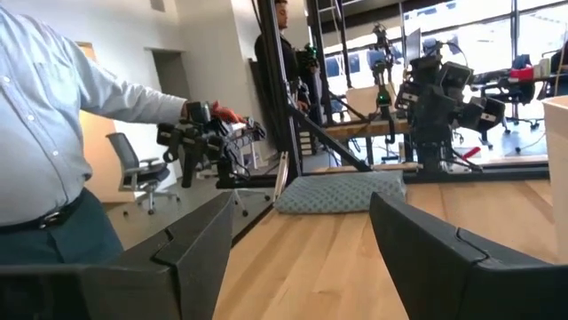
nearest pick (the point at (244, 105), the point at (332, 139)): The point at (332, 139).
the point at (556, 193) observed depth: 0.261 m.
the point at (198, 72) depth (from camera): 4.644 m.
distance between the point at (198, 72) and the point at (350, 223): 4.608 m.
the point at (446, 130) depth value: 0.668 m.
